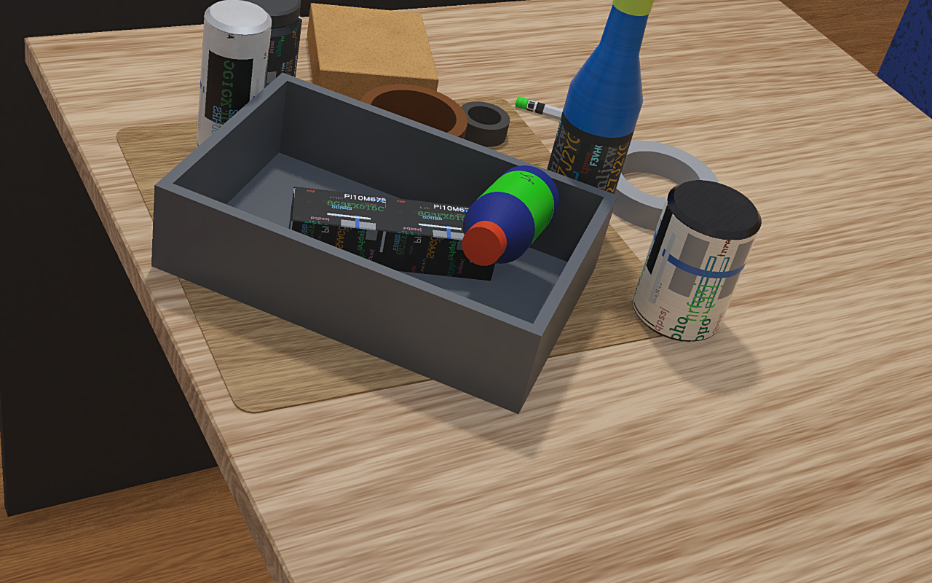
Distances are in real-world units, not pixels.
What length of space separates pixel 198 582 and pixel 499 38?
0.891 metres

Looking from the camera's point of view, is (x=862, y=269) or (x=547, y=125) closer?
(x=862, y=269)

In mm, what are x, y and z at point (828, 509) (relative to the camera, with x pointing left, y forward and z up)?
(-255, 905, -154)

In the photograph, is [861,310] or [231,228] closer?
[231,228]

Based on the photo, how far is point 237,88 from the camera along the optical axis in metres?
1.034

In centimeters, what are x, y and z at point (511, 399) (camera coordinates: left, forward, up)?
(-3.2, 91.5, -7.7)

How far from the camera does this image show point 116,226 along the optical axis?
1.005 m

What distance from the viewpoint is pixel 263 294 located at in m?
0.945

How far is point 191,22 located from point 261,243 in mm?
615

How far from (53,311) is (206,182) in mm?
713

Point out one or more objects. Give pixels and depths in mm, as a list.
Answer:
- bottle [603,102]: 998 mm

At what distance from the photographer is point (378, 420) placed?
35.11 inches

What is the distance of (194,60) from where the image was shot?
1215mm

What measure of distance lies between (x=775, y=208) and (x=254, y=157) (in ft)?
1.598

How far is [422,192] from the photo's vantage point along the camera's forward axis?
1.082 meters

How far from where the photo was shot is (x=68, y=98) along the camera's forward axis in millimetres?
1128

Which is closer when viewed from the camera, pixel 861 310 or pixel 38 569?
pixel 861 310

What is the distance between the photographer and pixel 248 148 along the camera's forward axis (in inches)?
41.10
